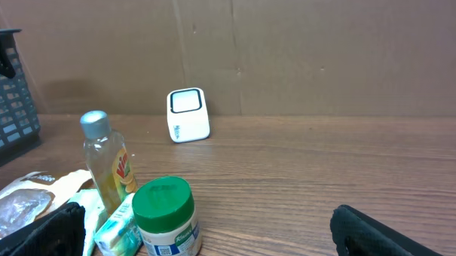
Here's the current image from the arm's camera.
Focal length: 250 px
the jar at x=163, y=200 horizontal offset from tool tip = Left by 0.057 metres
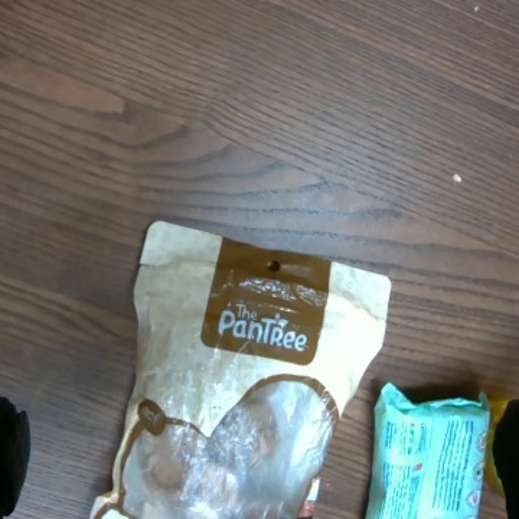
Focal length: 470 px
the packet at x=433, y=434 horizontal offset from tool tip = Right by 0.116 metres
